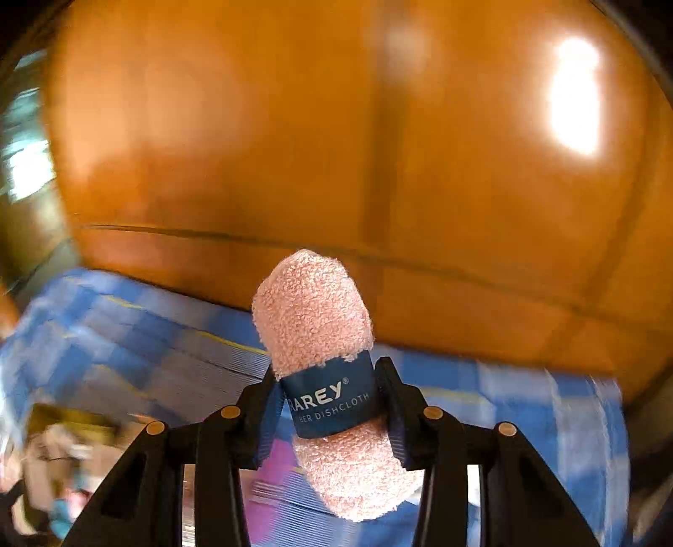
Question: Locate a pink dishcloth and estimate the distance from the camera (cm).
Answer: (313, 319), 9.8 centimeters

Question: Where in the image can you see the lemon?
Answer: Not in the image

